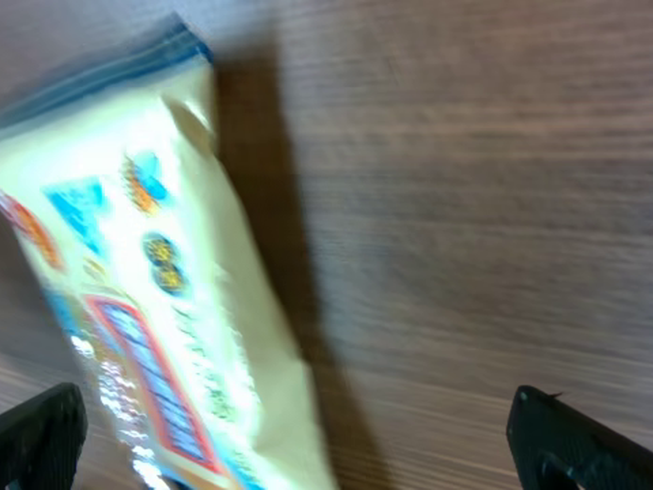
From the surface at <389, 66> to the surface at <471, 362> it is 97 mm.
Taking depth into account, the surface at <261, 338> and the surface at <448, 198> are 74 mm apart.
From where the picture was taken, the surface at <261, 338> is about 146 mm away.
Taking depth into account, the surface at <170, 72> and the surface at <517, 149> are 92 mm apart.
The surface at <535, 263> lies at roughly 126 mm from the camera.
